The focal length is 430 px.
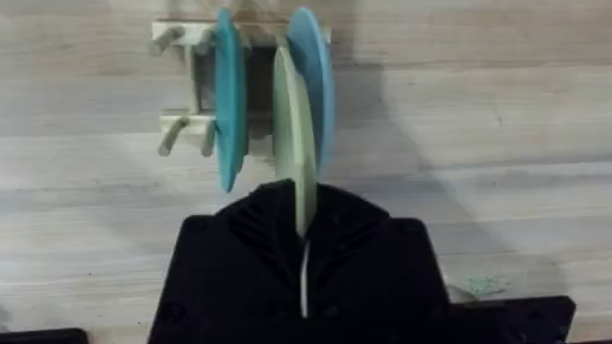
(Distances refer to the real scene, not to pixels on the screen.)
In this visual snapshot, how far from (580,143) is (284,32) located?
11.09 inches

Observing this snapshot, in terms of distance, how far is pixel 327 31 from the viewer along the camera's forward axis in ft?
1.034

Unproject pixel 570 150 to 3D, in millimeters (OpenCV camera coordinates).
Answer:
(236, -19, 390)

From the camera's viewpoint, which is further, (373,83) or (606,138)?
(606,138)

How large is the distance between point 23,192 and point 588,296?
22.08 inches

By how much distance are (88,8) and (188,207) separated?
0.172 meters

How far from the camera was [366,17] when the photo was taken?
322 mm

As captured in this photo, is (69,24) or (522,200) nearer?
(69,24)

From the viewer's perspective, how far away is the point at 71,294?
39.9 cm

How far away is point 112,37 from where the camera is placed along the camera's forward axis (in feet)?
1.012

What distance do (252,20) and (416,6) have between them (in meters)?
0.123

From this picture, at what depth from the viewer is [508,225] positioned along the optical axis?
418mm

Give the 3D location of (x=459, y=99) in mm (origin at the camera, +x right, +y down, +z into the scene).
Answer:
(126, -60, 358)

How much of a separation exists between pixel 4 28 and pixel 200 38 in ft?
0.459

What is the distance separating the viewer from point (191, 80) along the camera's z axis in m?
0.317

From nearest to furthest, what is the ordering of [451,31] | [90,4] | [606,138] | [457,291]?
[90,4] → [451,31] → [606,138] → [457,291]

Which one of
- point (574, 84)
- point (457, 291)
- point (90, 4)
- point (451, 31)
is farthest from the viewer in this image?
point (457, 291)

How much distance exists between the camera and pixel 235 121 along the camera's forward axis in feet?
0.778

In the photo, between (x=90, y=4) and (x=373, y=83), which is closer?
(x=90, y=4)

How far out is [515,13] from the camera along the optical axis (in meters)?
0.333

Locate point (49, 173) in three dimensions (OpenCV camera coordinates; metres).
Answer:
(-0.208, 0.001, 0.347)

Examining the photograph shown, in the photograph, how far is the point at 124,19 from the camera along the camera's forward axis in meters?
0.304
